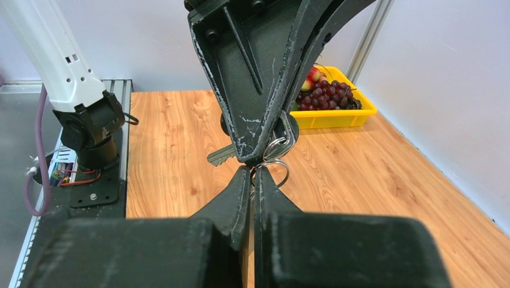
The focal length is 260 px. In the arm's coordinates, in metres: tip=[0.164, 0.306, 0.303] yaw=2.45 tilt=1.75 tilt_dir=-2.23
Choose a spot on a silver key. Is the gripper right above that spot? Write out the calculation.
Silver key: at (225, 153)
Spot straight below the gripper: (242, 173)
Gap right in the image ≈ -0.010 m
Gap up in the image ≈ 0.003 m
Image right, in the arm's axes = (cos(yaw), sin(yaw)) = (cos(2.45), sin(2.45)) = (-0.770, 0.638)
Image up, in the arm's axes = (-sin(yaw), cos(yaw)) = (-0.638, -0.770)
Move = gap right × image right + gap up × image up = -0.010 × (-0.770, 0.638) + 0.003 × (-0.638, -0.770) = (0.006, -0.009) m
Goal = tip + move = (0.164, 0.306) + (0.006, -0.009) = (0.170, 0.297) m
Length of the move = √(0.006² + (-0.009)²) = 0.011 m
Lined up (within 0.02 m)? 0.011 < 0.02, so yes
